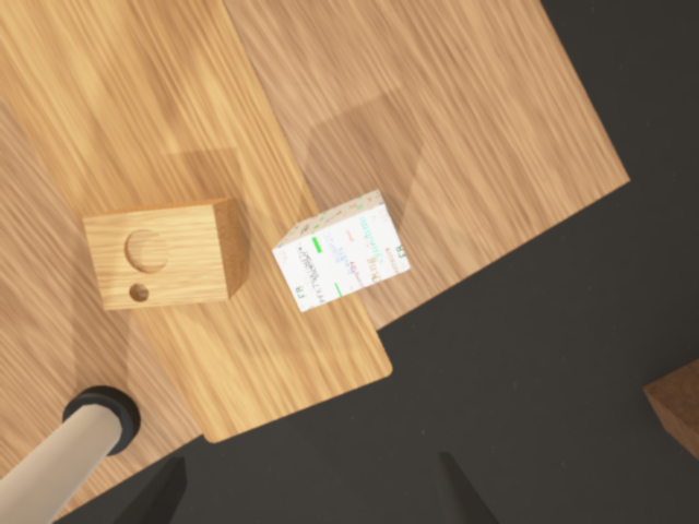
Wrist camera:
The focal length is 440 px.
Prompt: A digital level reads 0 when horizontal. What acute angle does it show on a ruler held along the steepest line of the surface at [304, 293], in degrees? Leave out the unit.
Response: 0

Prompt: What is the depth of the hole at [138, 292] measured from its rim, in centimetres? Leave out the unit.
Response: 1.4

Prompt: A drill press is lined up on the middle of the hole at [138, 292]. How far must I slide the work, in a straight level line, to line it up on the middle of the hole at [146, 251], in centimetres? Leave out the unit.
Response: 4.4

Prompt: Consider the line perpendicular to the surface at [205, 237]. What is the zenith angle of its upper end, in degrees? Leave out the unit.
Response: 0

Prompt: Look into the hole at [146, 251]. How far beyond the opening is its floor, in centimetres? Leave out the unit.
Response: 0.7

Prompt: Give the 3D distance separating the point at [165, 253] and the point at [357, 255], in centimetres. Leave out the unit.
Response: 20.6

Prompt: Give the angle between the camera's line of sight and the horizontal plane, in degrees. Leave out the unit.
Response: 76

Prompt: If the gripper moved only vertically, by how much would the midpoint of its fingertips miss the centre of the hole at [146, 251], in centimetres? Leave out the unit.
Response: 19.7

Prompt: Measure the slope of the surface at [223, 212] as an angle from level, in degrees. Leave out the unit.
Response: 90

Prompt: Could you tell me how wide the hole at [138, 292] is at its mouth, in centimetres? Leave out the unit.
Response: 2.0

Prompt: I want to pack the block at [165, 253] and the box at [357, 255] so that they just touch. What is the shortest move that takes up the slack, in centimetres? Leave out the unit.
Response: 6.6

